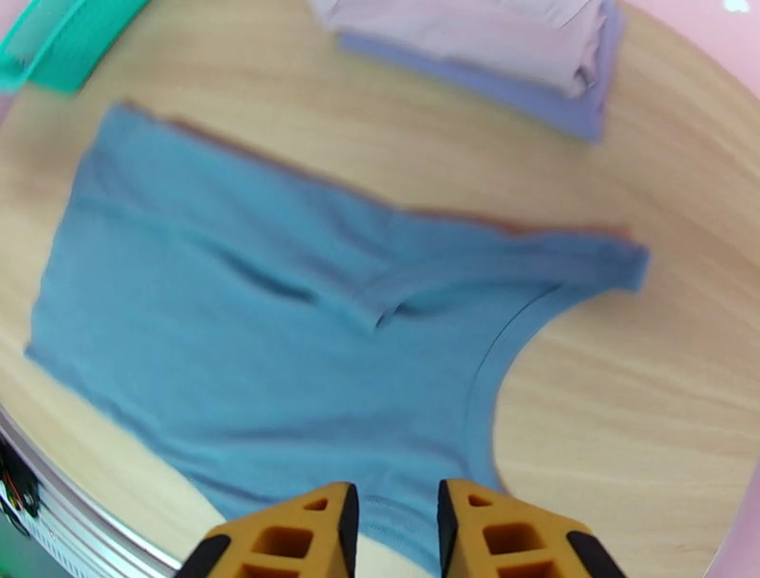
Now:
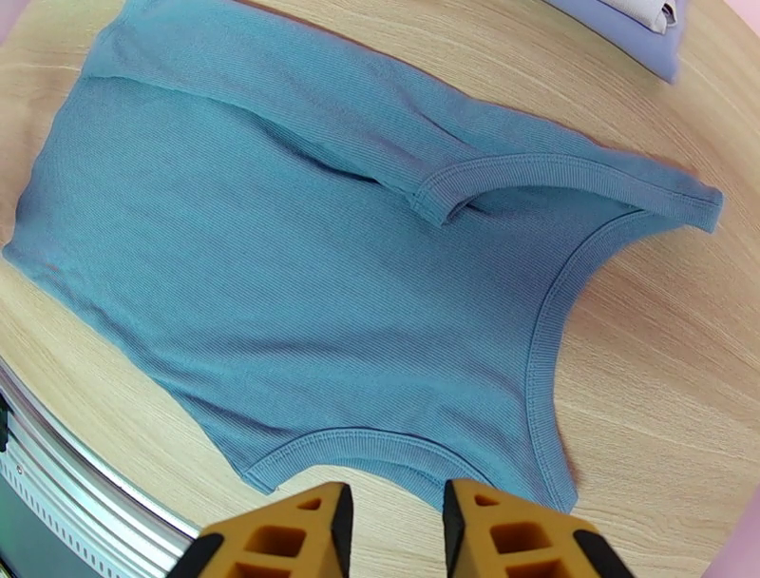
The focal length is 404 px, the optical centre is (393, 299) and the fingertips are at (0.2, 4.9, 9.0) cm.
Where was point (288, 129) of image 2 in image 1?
[244, 254]
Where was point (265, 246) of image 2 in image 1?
[238, 354]
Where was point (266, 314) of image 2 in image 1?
[245, 408]
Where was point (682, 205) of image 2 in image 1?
[604, 273]
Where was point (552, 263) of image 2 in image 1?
[478, 349]
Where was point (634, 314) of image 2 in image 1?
[568, 377]
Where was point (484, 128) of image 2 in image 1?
[405, 240]
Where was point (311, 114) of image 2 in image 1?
[261, 243]
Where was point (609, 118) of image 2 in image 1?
[532, 196]
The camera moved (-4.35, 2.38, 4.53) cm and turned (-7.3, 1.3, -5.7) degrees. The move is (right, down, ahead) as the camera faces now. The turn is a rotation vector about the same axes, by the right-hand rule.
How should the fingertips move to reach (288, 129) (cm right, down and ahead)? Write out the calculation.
In image 1: (244, 254)
Lens distortion: too large to triangulate
Depth ≈ 21.7 cm
Right of the camera ≈ -6.2 cm
Down from the camera ≈ -10.1 cm
From the fingertips = (right, down, depth) − fingertips = (-6.2, -10.1, 21.7) − (0.2, 4.9, 9.0) = (-6.4, -15.0, 12.7) cm
Would closing now pinch that exact spot? no
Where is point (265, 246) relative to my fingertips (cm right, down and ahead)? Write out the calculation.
In image 1: (238, 354)
Lens distortion: too large to triangulate
Depth ≈ 22.1 cm
Right of the camera ≈ -7.3 cm
Down from the camera ≈ -3.0 cm
From the fingertips = (right, down, depth) − fingertips = (-7.3, -3.0, 22.1) − (0.2, 4.9, 9.0) = (-7.5, -7.9, 13.1) cm
Would closing now pinch that exact spot? no
